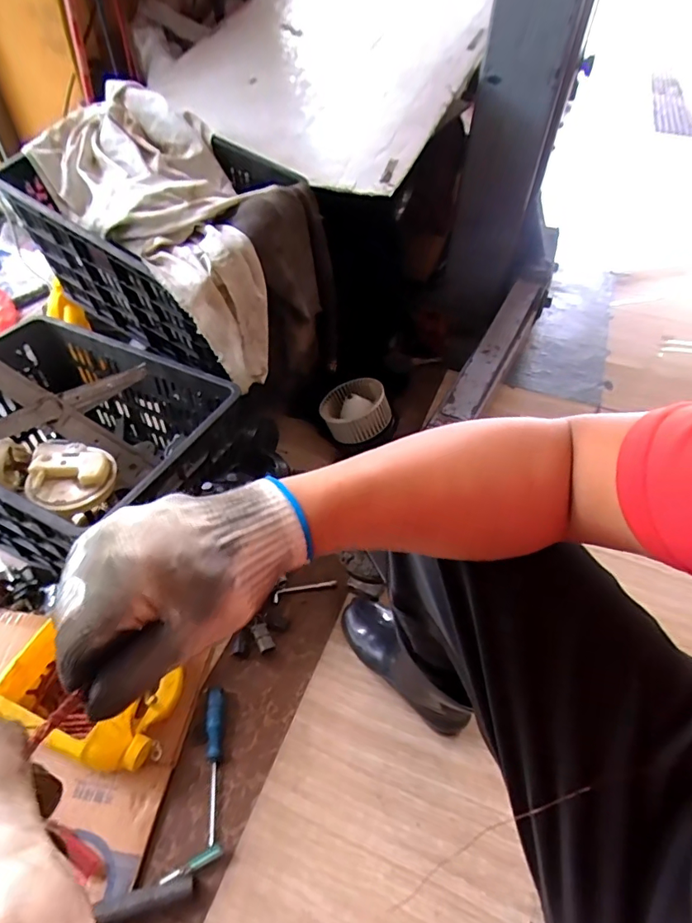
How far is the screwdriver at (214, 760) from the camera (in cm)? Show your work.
Opposite edges: (216, 687), (208, 848)
Physical size across the view ≈ 22.5 cm
Size in pixels = sqrt((216 - 208)^2 + (848 - 687)^2) = 161 px
Focal length ≈ 490 px
Distance from the camera = focal length * physical size / size in pixels = 490 * 22.5 / 161 = 68.5 cm
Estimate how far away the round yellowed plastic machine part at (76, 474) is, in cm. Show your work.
Opposite edges: (25, 478), (116, 478)
Physical size across the view ≈ 13.3 cm
Size in pixels = 116 - 25 = 91 px
Distance from the camera = focal length * physical size / size in pixels = 490 * 13.3 / 91 = 71.6 cm
